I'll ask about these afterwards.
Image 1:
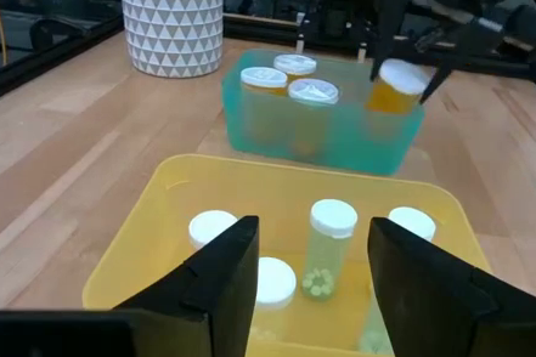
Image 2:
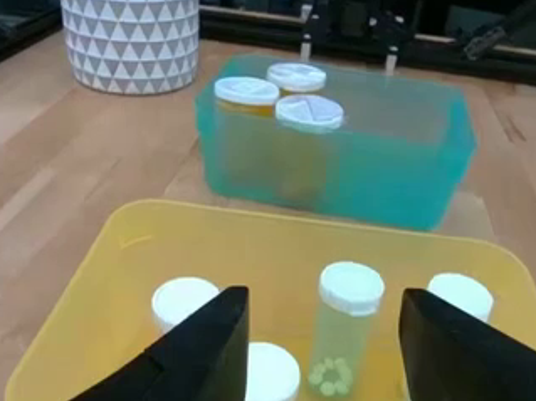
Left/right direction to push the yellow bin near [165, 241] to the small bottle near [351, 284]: right.
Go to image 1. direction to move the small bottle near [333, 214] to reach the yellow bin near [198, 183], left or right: left
